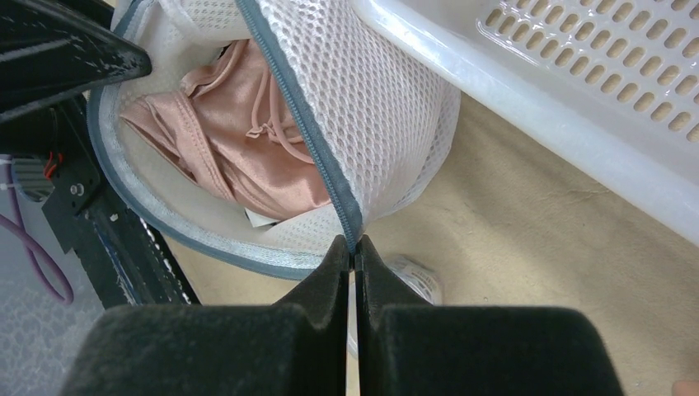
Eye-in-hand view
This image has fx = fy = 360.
Depth estimate for pixel column 86, row 166, please. (Unit: metres) Tell me briefly. 0.369m, roughly.
Estimate the camera's range to pixel column 452, row 113. (Unit: metres) Answer in a sentence. Pixel column 452, row 113 sits about 0.183m away.
Check whether the distance from the camera to pixel column 308, row 63 is below 0.16m. yep
the depth at pixel column 478, row 79 (metres)? Tell me briefly. About 0.126m from the camera.
How far apart are pixel column 478, row 79 and pixel column 86, row 166 in real space, point to point (metres)? Answer in a sentence. I get 0.407m.
From where the camera stands, is pixel column 209, row 226 or pixel column 369, row 287 closer? Tell me briefly. Pixel column 369, row 287, by the look of it.
How far back from the lens is pixel column 205, row 229 (metres)? Tell me briefly. 0.184m from the camera.
